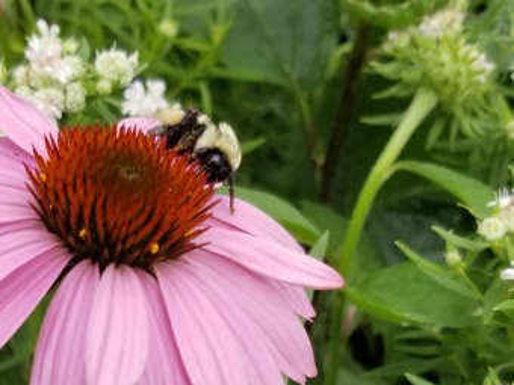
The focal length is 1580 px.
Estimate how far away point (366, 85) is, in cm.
46.5
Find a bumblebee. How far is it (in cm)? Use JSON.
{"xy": [203, 144], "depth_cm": 30.6}
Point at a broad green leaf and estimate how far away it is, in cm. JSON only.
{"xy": [410, 298], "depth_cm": 36.0}
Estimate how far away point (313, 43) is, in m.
0.474
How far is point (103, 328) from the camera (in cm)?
26.2
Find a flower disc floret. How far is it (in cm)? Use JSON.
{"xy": [120, 197], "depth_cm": 28.9}
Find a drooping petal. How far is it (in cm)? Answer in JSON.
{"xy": [61, 370], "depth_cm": 26.0}
